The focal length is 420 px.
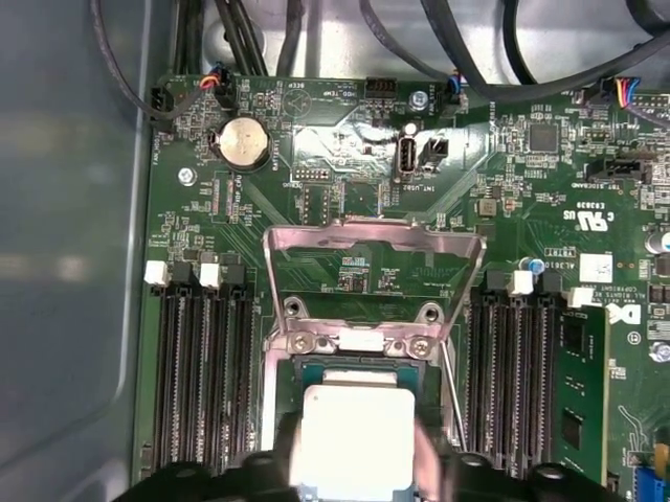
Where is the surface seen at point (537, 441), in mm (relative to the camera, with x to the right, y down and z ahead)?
(80, 73, 162)

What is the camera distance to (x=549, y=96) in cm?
17.2

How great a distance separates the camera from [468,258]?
0.169 metres

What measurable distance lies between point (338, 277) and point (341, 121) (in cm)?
6.5

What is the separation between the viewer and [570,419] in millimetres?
150

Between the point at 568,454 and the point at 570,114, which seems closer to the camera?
the point at 568,454

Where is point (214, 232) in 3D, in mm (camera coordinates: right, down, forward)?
(-49, -10, 172)

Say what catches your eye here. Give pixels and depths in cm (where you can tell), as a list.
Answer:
- hinged metal load plate (373, 232)
- motherboard socket (356, 342): 16.2 cm

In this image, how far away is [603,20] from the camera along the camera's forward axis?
18.6 centimetres

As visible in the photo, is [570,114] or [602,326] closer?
[602,326]

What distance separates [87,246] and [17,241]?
0.030 meters

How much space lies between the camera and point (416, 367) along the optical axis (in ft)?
0.532

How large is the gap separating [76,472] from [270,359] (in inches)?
2.93

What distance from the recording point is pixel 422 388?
0.163 meters

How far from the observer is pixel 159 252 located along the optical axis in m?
0.171

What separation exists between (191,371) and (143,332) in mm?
25

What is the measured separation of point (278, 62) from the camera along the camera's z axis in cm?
18.7
